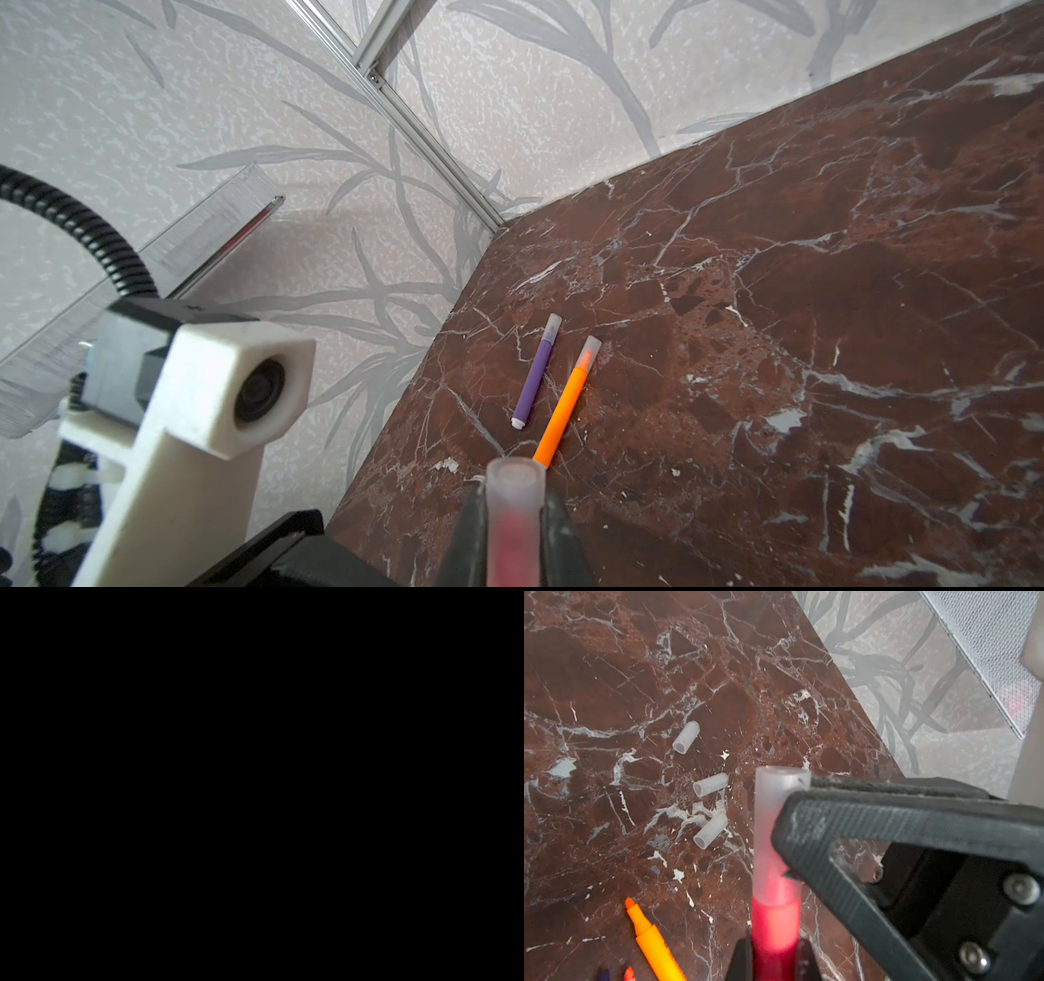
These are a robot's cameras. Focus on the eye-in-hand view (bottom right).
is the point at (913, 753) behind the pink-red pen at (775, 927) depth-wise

yes

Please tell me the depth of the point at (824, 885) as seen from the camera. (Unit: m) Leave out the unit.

0.075

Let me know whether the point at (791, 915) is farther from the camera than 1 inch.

yes

